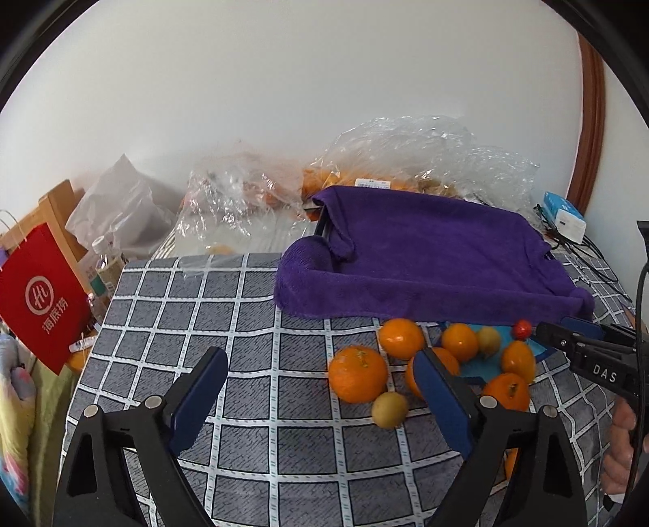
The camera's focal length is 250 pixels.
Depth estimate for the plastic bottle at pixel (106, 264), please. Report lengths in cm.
29.6cm.

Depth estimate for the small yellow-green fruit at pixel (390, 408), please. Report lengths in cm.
13.8cm.

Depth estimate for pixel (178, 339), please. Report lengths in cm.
19.6cm.

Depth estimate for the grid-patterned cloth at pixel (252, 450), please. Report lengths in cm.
13.1cm.

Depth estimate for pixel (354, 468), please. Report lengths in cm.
12.2cm.

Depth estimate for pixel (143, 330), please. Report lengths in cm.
19.8cm.

